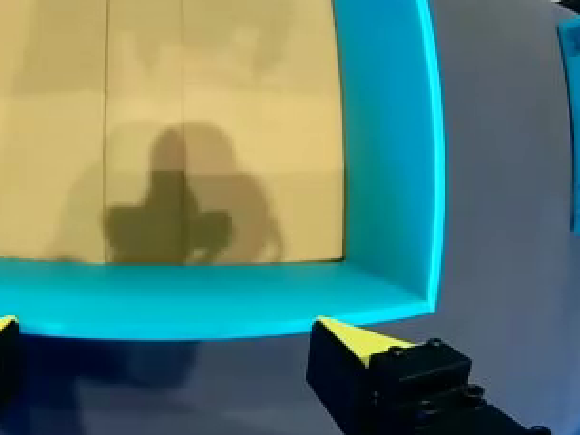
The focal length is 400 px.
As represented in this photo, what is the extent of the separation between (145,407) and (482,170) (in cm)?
43.4

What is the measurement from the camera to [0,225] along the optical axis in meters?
0.28

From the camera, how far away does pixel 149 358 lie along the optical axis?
33.7cm

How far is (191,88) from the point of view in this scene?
0.32m

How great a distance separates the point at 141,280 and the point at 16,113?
0.18 meters

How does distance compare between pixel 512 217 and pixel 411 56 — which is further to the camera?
pixel 512 217

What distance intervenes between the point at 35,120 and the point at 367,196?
0.29m

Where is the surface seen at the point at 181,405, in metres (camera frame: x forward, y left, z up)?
(0.352, 0.093, -0.185)

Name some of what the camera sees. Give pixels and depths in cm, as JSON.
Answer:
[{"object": "empty shoebox", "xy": [134, 301], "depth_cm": 23.4}]

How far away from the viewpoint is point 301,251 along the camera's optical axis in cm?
36.2

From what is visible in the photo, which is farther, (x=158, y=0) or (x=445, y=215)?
(x=445, y=215)

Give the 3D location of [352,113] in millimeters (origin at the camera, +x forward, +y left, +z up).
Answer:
(345, -58, 89)

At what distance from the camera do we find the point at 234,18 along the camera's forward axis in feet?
1.06

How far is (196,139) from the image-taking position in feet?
1.06

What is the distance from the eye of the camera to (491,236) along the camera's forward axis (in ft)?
1.46

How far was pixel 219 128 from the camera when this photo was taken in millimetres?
329

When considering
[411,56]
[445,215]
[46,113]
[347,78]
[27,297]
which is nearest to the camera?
[27,297]

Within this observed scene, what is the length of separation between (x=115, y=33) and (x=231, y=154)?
0.15m
